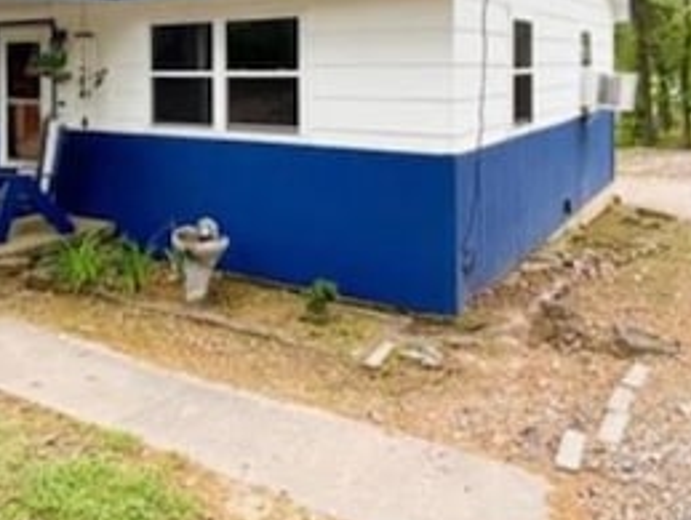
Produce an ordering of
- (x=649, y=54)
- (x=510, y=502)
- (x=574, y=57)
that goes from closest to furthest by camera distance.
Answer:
1. (x=510, y=502)
2. (x=574, y=57)
3. (x=649, y=54)

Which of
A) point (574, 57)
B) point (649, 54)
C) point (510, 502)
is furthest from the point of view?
point (649, 54)

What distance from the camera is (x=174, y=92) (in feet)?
22.0

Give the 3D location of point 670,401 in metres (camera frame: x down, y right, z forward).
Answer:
(0.74, 1.78, 5.07)

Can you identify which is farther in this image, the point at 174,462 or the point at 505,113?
the point at 505,113

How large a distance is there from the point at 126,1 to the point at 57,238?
233cm

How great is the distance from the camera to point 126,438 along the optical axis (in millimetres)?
4001

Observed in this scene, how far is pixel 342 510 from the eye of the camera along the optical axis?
3.58 meters

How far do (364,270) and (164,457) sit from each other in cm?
261

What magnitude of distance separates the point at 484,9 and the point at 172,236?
3.17 meters

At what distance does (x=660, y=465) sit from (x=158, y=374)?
266 cm

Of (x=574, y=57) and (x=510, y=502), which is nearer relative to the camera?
(x=510, y=502)

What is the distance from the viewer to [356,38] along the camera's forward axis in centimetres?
580

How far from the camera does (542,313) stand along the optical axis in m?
6.45

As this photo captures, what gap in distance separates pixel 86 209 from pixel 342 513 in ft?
16.1

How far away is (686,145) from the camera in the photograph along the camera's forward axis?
70.9 feet

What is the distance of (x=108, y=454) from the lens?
12.6ft

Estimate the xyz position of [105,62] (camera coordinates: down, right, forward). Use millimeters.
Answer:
(-1869, -2282, 7028)

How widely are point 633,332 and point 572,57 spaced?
4.18m

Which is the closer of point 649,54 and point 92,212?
point 92,212

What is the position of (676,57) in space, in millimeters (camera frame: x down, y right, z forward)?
(-5714, 8829, 22748)

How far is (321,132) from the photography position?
607 centimetres

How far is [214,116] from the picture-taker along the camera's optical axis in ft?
21.5
